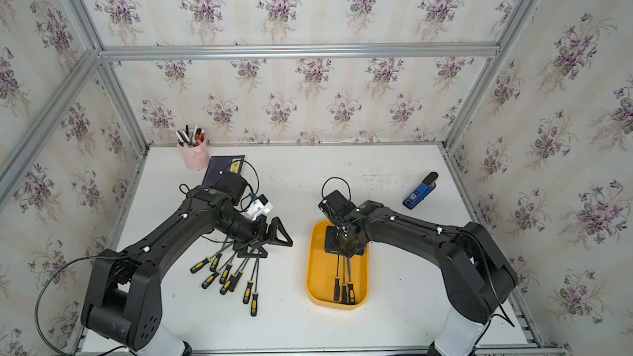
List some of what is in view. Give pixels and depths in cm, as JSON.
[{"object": "pink pen cup", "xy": [193, 143], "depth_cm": 105.2}, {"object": "blue black stapler", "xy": [428, 184], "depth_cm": 105.7}]
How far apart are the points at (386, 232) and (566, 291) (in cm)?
54.8
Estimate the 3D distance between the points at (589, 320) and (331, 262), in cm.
58.9
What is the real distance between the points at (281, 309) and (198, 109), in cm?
72.3
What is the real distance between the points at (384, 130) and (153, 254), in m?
1.002
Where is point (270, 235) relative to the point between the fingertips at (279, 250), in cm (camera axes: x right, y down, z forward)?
-1.9, -5.5, -9.0
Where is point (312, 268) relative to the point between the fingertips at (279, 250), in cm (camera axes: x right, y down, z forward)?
9.1, 8.0, 11.6
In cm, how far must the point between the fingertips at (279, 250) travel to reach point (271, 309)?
17.3
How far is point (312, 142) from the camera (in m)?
1.274
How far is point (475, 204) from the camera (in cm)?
112.4
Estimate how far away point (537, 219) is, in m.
0.872
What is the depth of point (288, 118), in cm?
118.8
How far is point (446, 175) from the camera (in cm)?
115.8
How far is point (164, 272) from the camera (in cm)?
49.5
